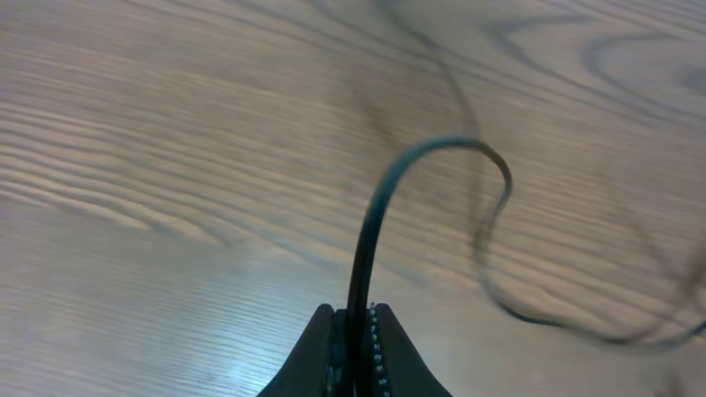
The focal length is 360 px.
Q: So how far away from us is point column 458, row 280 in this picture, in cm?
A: 31.3cm
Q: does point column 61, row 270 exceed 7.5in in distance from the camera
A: Yes
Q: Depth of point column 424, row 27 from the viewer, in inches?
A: 13.3in
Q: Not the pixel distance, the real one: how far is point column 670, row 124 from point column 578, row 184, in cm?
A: 11.4cm
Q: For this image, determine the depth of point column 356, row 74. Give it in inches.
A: 12.9in
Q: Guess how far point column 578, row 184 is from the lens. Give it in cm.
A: 32.9cm
